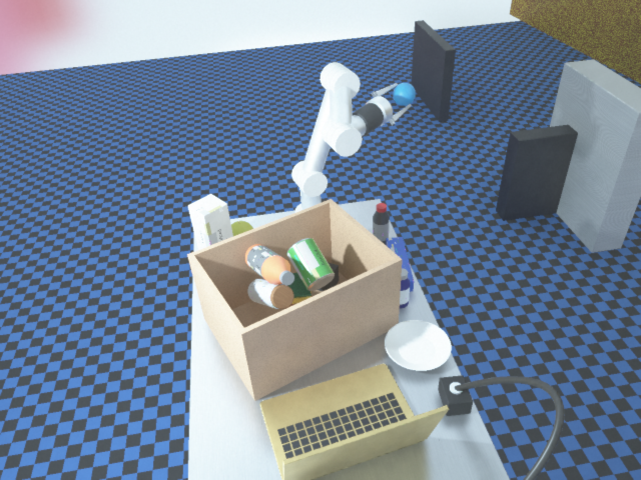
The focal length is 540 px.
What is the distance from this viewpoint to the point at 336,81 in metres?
1.451

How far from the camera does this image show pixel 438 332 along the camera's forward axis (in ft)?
4.306

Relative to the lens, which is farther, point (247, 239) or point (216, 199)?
point (216, 199)

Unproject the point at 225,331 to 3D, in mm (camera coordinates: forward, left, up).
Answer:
(1205, 210, -204)

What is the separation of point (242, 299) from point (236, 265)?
0.119 m

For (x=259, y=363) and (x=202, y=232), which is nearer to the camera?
(x=259, y=363)

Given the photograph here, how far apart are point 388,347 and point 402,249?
34.8cm

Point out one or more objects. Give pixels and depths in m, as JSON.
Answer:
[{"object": "plate", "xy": [418, 345], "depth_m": 1.303}, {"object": "bottle", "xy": [269, 265], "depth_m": 1.217}, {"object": "laptop", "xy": [341, 420], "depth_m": 1.143}]

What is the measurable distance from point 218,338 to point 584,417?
150.8 cm

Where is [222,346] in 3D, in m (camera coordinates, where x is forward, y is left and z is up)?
(1.313, 0.237, -0.258)

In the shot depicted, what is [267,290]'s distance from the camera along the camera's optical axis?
4.104 ft

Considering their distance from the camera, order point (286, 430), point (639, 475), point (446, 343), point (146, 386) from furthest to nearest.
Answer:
1. point (146, 386)
2. point (639, 475)
3. point (446, 343)
4. point (286, 430)

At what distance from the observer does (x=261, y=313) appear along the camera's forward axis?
55.62 inches

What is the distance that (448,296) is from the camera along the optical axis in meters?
2.590

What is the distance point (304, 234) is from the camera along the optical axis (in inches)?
56.24

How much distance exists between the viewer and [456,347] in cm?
234.4

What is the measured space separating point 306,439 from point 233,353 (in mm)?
251

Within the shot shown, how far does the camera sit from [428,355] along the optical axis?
127.8 cm
